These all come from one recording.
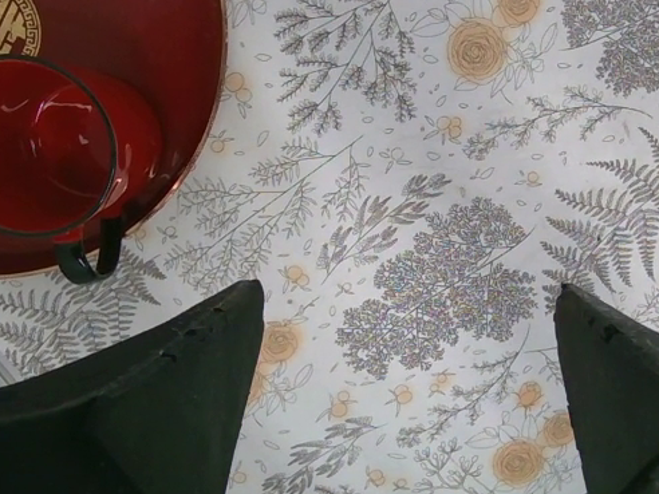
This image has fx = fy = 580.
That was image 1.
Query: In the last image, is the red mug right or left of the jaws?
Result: left
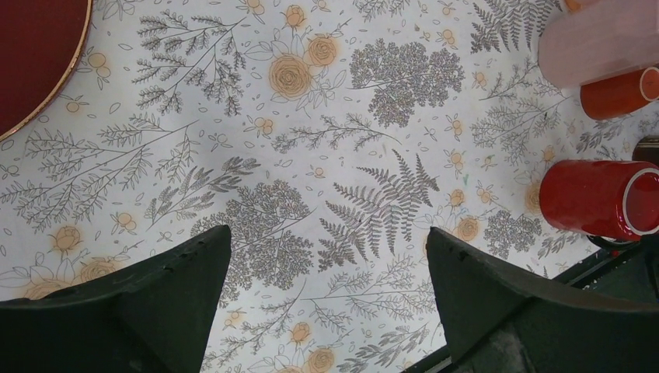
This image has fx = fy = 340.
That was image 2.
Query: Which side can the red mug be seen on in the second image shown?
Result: right
